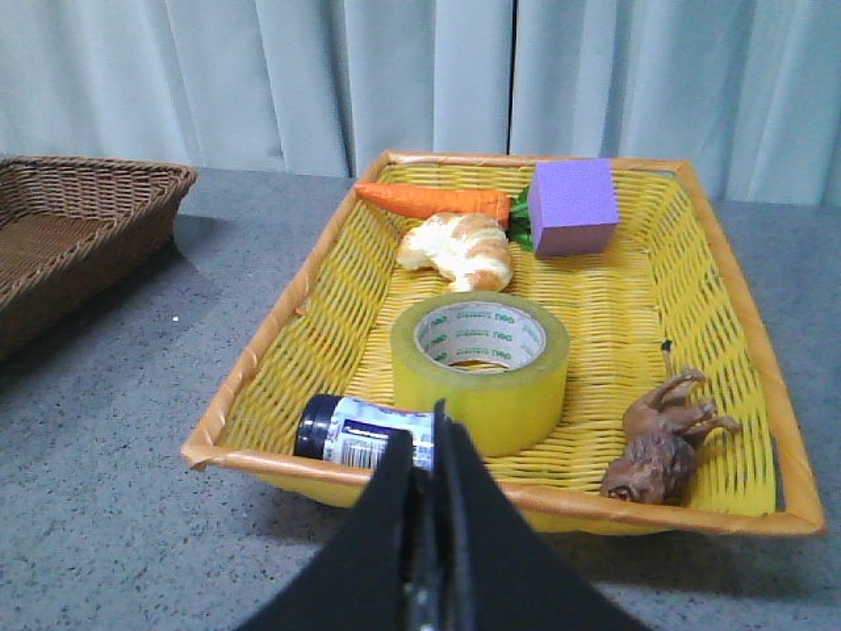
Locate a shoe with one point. not found
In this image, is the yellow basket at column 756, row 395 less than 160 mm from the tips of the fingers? no
